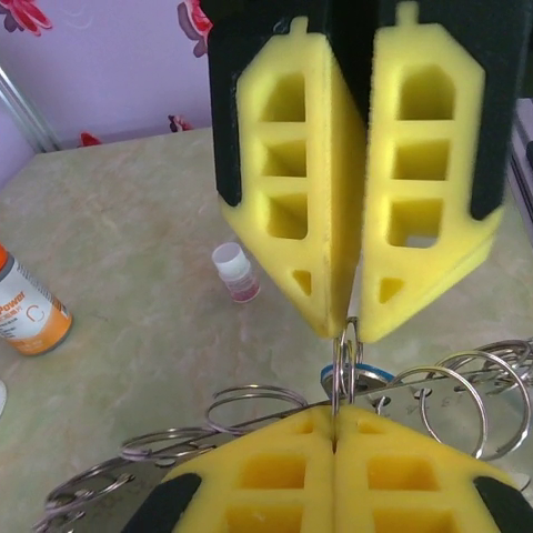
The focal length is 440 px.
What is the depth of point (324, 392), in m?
0.316
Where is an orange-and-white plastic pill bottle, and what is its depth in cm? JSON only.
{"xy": [17, 308], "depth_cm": 35.9}
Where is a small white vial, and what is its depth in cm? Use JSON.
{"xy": [232, 263], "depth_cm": 36.1}
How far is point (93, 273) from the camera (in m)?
0.467
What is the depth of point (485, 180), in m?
0.078
